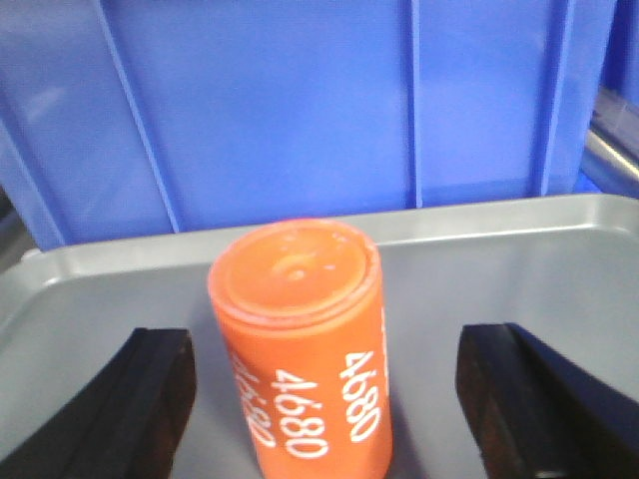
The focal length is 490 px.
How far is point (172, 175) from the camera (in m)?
0.273
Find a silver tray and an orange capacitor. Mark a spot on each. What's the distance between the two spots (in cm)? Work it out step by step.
Silver tray: at (500, 258), depth: about 25.4 cm
Orange capacitor: at (301, 340), depth: about 11.3 cm
Difference across the image: about 9.7 cm
Depth difference = 25.4 - 11.3 = 14.1 cm
Straight-line distance = sqrt(difference across the image^2 + depth difference^2) = sqrt(9.7^2 + 14.1^2) = 17.1 cm
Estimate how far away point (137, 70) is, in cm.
23.9
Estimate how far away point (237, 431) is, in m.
0.187
